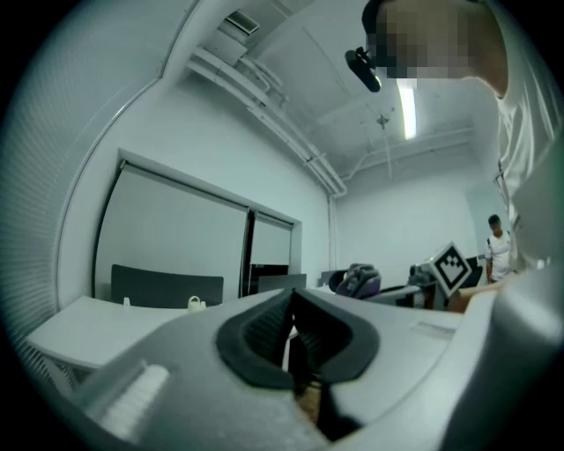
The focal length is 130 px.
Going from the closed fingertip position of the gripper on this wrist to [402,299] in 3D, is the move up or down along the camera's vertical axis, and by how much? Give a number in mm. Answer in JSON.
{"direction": "down", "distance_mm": 68}

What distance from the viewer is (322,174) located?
97.00 inches

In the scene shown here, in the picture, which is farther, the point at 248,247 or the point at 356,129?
the point at 356,129

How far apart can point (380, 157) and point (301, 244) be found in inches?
108.39

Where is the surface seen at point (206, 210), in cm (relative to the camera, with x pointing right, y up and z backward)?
(-78.1, 13.5, -117.0)

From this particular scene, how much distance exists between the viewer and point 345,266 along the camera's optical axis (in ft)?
8.891

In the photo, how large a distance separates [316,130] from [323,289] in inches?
114.13

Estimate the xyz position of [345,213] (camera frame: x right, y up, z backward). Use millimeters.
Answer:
(1398, 249, -3019)

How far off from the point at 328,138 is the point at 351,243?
232.7 cm

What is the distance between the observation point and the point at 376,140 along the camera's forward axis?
228.0 cm

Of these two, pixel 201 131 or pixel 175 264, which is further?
pixel 201 131

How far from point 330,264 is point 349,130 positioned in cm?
282.4

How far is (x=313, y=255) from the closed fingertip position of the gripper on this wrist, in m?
2.187

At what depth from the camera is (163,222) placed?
0.860m

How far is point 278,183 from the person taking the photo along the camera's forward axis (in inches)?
71.79

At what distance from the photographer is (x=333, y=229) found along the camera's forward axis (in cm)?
295.8

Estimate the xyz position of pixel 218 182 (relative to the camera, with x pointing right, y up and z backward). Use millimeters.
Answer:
(-655, 391, -1147)

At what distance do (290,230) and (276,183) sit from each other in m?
0.791

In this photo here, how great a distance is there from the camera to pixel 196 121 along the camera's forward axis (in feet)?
3.282

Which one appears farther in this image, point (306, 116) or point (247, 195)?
point (306, 116)

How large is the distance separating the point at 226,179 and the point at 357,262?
2.787 m

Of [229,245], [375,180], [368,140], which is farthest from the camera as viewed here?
[375,180]

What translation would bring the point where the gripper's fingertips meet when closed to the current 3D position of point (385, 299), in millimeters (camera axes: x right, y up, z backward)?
(151, -69, -60)

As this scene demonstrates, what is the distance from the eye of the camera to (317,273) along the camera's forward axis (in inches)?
88.28

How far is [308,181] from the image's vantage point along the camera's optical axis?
2.556m

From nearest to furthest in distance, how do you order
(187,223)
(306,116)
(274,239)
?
(187,223) → (274,239) → (306,116)

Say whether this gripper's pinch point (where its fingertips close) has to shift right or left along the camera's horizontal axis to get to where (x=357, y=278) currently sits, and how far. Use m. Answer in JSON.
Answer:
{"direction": "right", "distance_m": 0.114}
